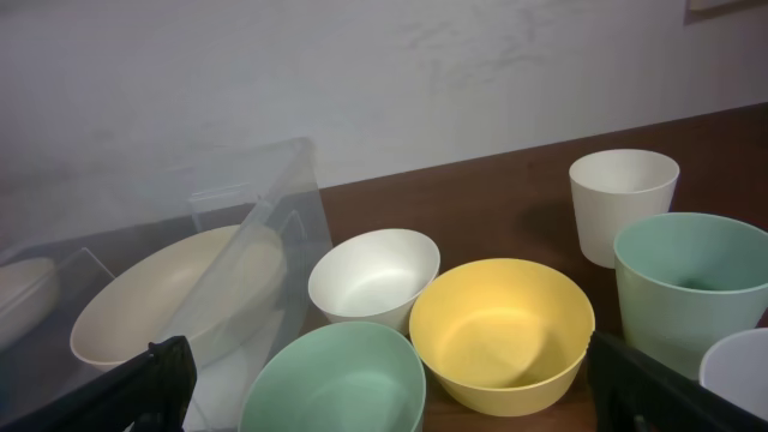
Find the distance between the white bowl at (372,276) and the camera. (in cm) Use a full sentence.
=> The distance between the lens and the white bowl at (372,276) is 40.2cm.
Please compare the yellow bowl at (502,316) and the container at (691,256) and say which is nearer to the camera. Use a full sentence.
=> Between the yellow bowl at (502,316) and the container at (691,256), the one that comes first in depth is the container.
I want to know how far the green bowl at (340,384) is from the camera. (in cm) Use a full sentence.
=> The distance between the lens and the green bowl at (340,384) is 29.6cm.
Edge to edge, how wide is the yellow bowl at (502,316), in cm? Use a full sentence.
=> To fit around the yellow bowl at (502,316), the fingers should spread 11.7cm.
